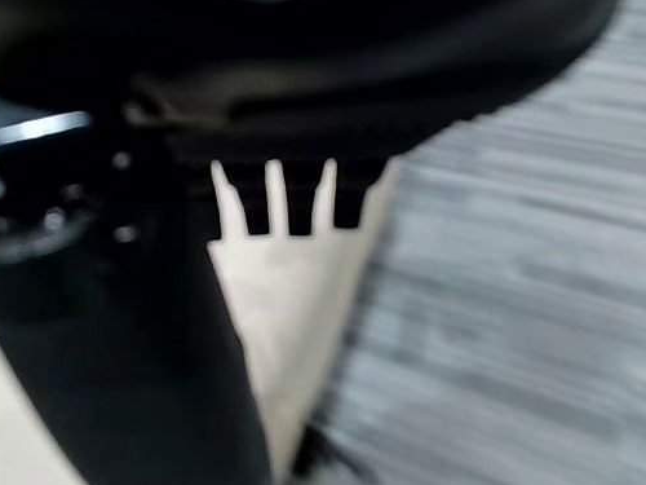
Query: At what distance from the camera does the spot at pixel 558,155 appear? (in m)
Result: 0.894 meters.
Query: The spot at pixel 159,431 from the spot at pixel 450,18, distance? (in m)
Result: 0.084 meters.
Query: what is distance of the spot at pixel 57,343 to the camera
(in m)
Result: 0.059 meters.
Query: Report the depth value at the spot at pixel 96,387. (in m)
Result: 0.065 meters.
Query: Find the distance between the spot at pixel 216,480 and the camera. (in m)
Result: 0.091 meters.
